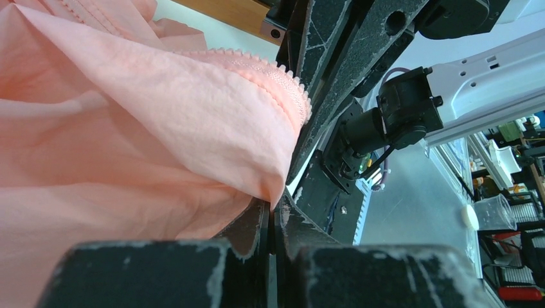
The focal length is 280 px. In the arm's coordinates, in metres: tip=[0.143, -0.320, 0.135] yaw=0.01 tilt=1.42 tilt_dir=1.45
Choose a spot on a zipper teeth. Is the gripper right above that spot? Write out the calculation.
Zipper teeth: at (305, 109)
Going straight down, the gripper lands at: (182, 231)
Offset right in the image: about -0.021 m (measured parallel to the ground, though from here the point appears right of the landing spot)
Offset up in the image: about 0.015 m
Image right, in the arm's axes = (cos(yaw), sin(yaw)) = (cos(0.01), sin(0.01)) = (1.000, 0.010)
Image up, in the arm's axes = (-sin(yaw), cos(yaw)) = (-0.010, 1.000)
Move = offset right * image right + offset up * image up = -0.021 * (1.000, 0.010) + 0.015 * (-0.010, 1.000) = (-0.021, 0.015) m
Target = tip + move = (0.143, -0.320) + (-0.021, 0.015) = (0.122, -0.305) m
Length of the move = sqrt((-0.021)^2 + 0.015^2) = 0.026 m
Lined up (within 0.02 m)? 0.026 >= 0.02, so no
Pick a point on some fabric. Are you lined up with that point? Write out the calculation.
Fabric: at (150, 124)
Going straight down, the gripper lands at: (182, 231)
Offset right in the image: about -0.071 m
Offset up in the image: about 0.001 m
Image right, in the arm's axes = (cos(yaw), sin(yaw)) = (cos(0.01), sin(0.01)) = (1.000, 0.010)
Image up, in the arm's axes = (-sin(yaw), cos(yaw)) = (-0.010, 1.000)
Move = offset right * image right + offset up * image up = -0.071 * (1.000, 0.010) + 0.001 * (-0.010, 1.000) = (-0.071, 0.000) m
Target = tip + move = (0.143, -0.320) + (-0.071, 0.000) = (0.072, -0.320) m
Length of the move = sqrt((-0.071)^2 + 0.000^2) = 0.071 m
Lined up (within 0.02 m)? 0.071 >= 0.02, so no
